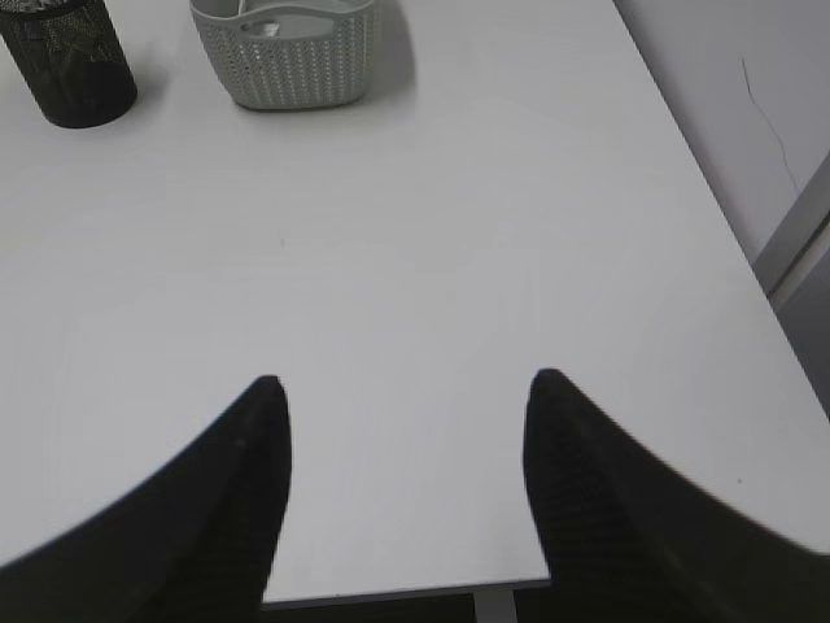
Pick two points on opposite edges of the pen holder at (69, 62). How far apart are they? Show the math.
Actual size: about 7.5 cm
Opposite edges: (22, 74), (116, 36)
Size in pixels = sqrt((116 - 22)^2 + (74 - 36)^2) = 101 px
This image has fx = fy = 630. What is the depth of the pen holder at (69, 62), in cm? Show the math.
Distance from the camera = focal length * actual size / size in pixels = 630 * 7.5 / 101 = 46.8 cm
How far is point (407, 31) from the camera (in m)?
0.60
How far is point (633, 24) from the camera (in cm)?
63.6
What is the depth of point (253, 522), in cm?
9.6
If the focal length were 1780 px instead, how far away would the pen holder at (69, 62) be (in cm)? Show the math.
Distance from the camera = focal length * actual size / size in pixels = 1780 * 7.5 / 101 = 132.2 cm
